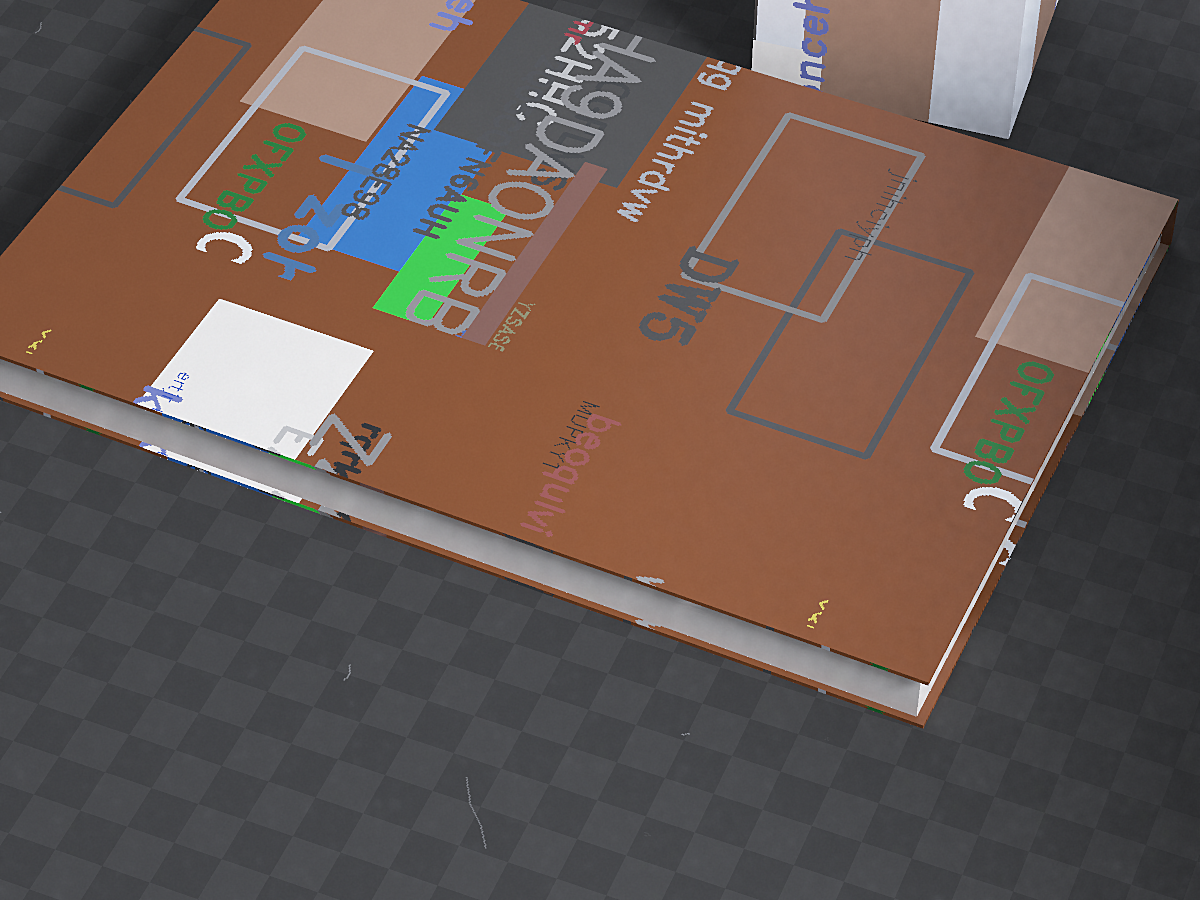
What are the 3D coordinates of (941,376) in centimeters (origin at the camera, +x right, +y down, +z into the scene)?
(7.1, -1.5, 71.6)

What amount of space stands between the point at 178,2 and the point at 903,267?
0.198m

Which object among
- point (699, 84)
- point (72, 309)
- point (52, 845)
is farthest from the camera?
point (699, 84)

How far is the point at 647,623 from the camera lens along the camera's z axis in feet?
2.251

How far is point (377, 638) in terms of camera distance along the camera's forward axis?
2.245 feet

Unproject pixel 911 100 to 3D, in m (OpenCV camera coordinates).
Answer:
(0.072, -0.081, 0.789)

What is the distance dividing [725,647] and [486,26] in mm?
185

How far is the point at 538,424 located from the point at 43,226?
124 mm

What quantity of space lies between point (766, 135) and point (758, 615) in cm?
14.2

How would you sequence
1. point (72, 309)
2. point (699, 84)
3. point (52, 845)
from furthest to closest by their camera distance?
point (699, 84) > point (72, 309) > point (52, 845)

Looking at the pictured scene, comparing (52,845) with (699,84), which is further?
(699,84)

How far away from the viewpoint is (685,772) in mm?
661

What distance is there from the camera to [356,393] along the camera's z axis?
71.1cm

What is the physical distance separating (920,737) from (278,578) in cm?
13.4

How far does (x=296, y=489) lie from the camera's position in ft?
2.321

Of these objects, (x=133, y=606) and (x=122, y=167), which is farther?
(x=122, y=167)

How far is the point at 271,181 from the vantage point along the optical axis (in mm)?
757

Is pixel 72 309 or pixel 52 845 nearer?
pixel 52 845

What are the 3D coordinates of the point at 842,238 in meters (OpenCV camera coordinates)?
(0.053, -0.046, 0.745)

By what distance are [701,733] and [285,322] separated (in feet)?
0.435

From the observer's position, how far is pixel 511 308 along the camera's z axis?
2.393ft

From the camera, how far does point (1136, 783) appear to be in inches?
26.00

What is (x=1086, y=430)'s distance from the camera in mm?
725
